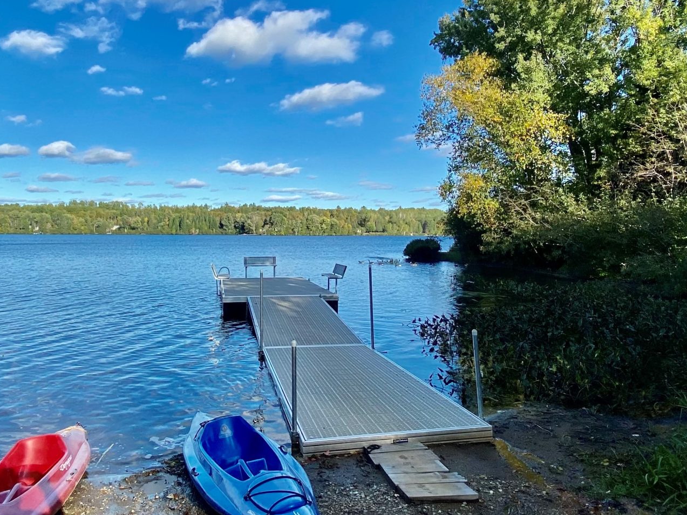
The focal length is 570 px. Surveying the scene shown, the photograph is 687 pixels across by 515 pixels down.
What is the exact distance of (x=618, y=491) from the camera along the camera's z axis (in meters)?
5.80

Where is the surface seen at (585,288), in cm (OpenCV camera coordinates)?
(652, 76, 1590)

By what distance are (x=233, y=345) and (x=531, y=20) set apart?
22774 mm

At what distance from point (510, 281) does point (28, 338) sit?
1613cm

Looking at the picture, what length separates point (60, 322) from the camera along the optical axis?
17853 millimetres

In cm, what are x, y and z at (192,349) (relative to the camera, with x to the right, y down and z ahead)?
(-398, 233, 1472)

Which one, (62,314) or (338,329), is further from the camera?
(62,314)

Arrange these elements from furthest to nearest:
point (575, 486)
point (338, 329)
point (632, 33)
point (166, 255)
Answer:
point (166, 255)
point (632, 33)
point (338, 329)
point (575, 486)

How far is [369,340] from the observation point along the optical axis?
15.2 metres

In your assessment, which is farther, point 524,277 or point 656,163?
point 524,277

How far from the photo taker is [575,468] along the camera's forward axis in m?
6.56

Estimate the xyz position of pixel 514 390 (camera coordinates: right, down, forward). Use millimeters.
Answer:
(2930, 2268, 10207)

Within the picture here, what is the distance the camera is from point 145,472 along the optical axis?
22.0 feet

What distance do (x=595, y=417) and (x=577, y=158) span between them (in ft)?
72.8

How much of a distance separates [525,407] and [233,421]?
15.6 ft

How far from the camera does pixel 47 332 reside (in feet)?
52.8

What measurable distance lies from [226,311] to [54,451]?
1415 cm

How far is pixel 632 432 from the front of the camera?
25.3 ft

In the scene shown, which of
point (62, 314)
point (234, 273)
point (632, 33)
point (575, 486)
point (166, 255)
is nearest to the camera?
point (575, 486)

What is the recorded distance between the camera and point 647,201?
66.5ft

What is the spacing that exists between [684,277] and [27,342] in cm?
1622

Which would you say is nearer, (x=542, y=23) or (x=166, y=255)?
(x=542, y=23)

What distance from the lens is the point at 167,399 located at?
10442mm
